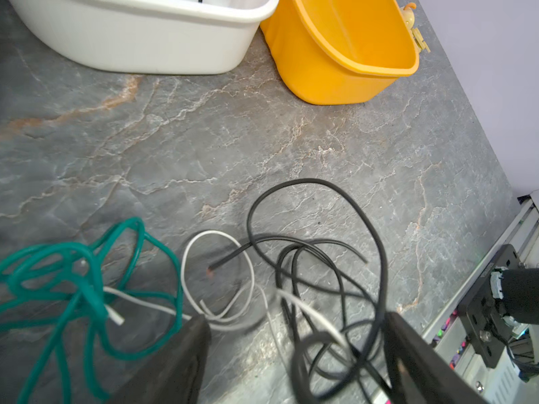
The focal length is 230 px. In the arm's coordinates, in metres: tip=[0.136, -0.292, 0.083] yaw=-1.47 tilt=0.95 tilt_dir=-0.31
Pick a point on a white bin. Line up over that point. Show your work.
White bin: pixel (164, 37)
Going straight down, the gripper lands at: (237, 317)
Error right in the image ≈ -0.071 m
Error up in the image ≈ 0.147 m
Image right, in the arm's axes = (cos(yaw), sin(yaw)) = (cos(-1.47), sin(-1.47)) = (0.101, -0.995)
Image up, in the arm's axes = (-sin(yaw), cos(yaw)) = (0.995, 0.101)
Move = error right · image right + error up · image up = -0.071 · (0.101, -0.995) + 0.147 · (0.995, 0.101) = (0.139, 0.085) m
New position = tip + move = (0.136, -0.292) + (0.139, 0.085) = (0.275, -0.207) m
Distance to move = √(0.139² + 0.085²) = 0.163 m
Lined up to begin with (within 0.02 m)? 0.163 ≥ 0.02, so no
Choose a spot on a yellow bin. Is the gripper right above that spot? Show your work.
Yellow bin: pixel (330, 55)
Going straight down, the gripper lands at: (237, 317)
Error right in the image ≈ 0.039 m
Error up in the image ≈ 0.173 m
Image right, in the arm's axes = (cos(yaw), sin(yaw)) = (cos(-1.47), sin(-1.47)) = (0.101, -0.995)
Image up, in the arm's axes = (-sin(yaw), cos(yaw)) = (0.995, 0.101)
Move = error right · image right + error up · image up = 0.039 · (0.101, -0.995) + 0.173 · (0.995, 0.101) = (0.176, -0.021) m
New position = tip + move = (0.136, -0.292) + (0.176, -0.021) = (0.312, -0.313) m
Distance to move = √(0.176² + (-0.021)²) = 0.177 m
Lined up (within 0.02 m)? 0.177 ≥ 0.02, so no
